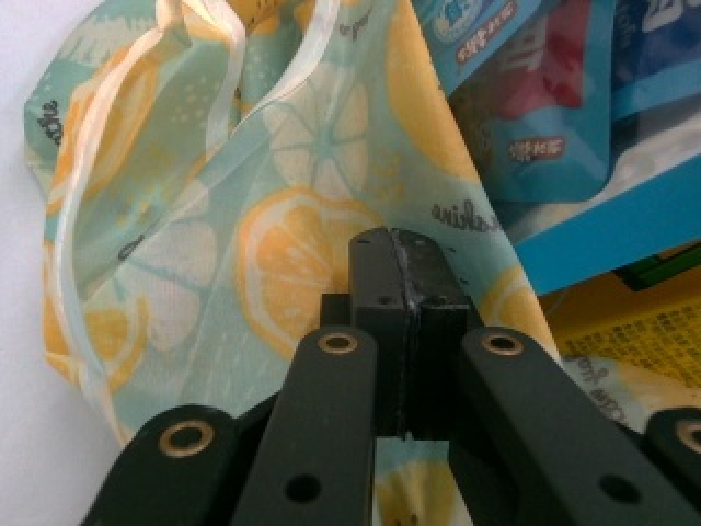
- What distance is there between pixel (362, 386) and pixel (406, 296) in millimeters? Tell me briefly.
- Just about 21 millimeters.
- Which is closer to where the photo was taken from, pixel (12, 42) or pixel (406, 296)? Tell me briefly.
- Looks like pixel (406, 296).
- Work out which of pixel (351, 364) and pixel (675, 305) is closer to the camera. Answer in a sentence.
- I'd say pixel (351, 364).
